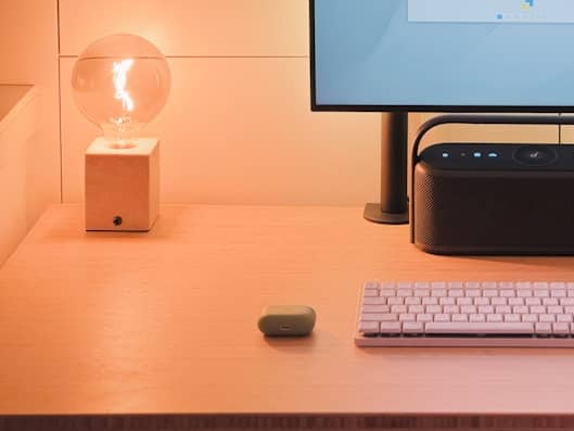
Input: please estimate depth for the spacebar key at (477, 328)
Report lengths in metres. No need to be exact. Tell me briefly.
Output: Seen from the camera, the spacebar key at (477, 328) lies at a depth of 2.0 m.
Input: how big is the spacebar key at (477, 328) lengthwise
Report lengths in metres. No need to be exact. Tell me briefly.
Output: From one end to the other, the spacebar key at (477, 328) is roughly 0.1 m.
